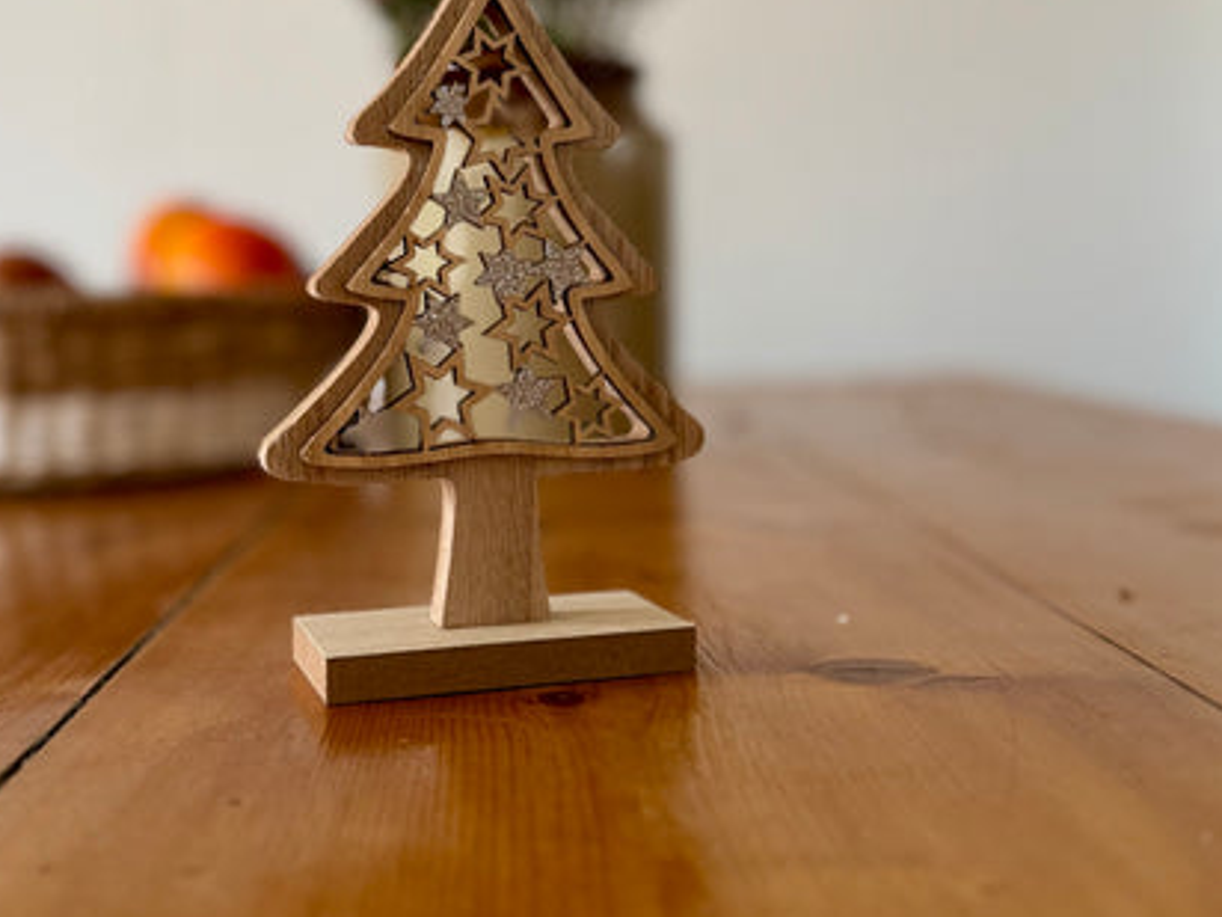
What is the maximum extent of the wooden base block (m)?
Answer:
Roughly 0.105 m at its longest.
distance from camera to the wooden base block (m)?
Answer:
I'd say 0.608 m.
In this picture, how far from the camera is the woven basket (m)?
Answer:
I'd estimate 0.909 m.
